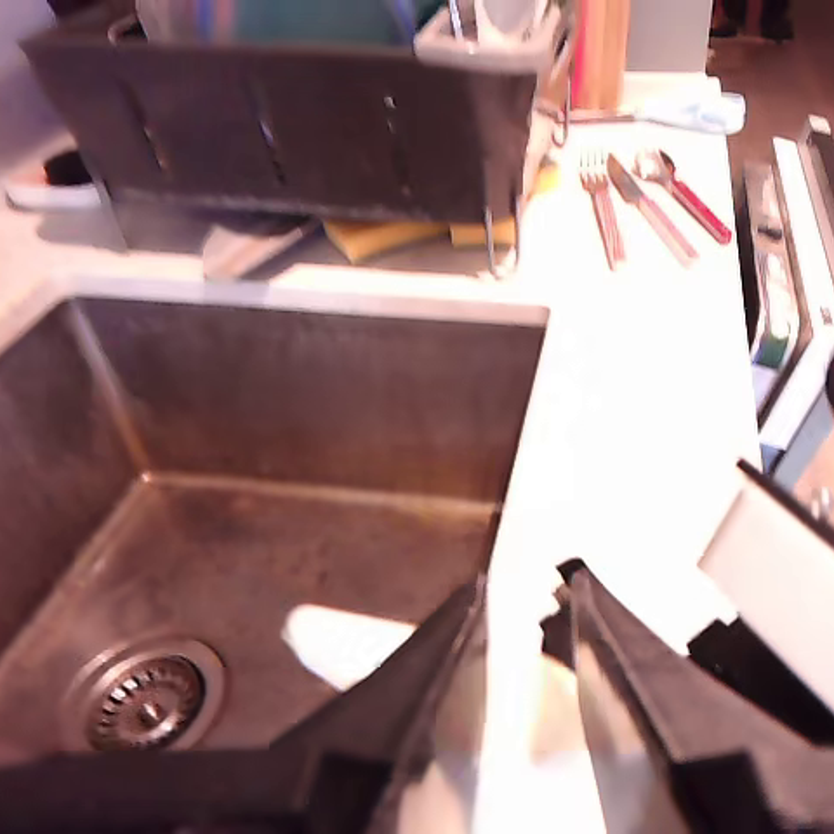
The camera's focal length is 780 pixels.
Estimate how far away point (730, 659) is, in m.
0.208
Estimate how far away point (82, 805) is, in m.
0.054
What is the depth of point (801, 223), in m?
0.748
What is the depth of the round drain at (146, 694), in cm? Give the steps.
Real size ≈ 10.5 cm
Edge pixels: (66, 698), (222, 692)
Apparent size = √((222 - 66)² + (698 - 692)²) = 156 px
Depth = focal length · real size / apparent size = 780 · 10.5 / 156 = 52.5 cm
